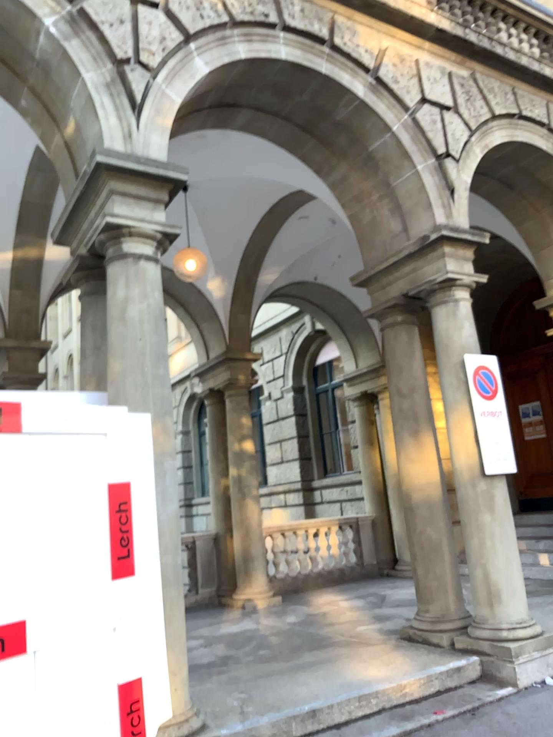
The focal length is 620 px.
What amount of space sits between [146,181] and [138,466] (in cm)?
182

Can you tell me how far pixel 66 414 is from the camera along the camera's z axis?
316 centimetres

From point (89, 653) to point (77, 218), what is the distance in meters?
2.94

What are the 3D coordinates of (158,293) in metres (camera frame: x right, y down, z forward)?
(-0.75, -0.43, 3.95)

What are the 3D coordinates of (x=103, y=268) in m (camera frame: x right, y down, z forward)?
(-1.09, -0.59, 3.95)

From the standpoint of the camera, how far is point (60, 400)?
3176 mm

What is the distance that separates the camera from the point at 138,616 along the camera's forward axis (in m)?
3.30

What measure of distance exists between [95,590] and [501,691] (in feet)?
10.4

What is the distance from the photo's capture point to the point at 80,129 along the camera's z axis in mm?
4570

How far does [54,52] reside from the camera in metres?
4.20

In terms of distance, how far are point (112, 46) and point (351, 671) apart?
15.5 ft

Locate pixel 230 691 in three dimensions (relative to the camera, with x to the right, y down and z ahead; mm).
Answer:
(-308, 2275, 4258)

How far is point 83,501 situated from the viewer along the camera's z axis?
3176 mm

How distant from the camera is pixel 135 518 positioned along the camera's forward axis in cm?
336

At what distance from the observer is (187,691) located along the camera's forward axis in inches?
165

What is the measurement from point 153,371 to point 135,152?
1.46 metres

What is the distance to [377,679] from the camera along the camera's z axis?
4.42 meters
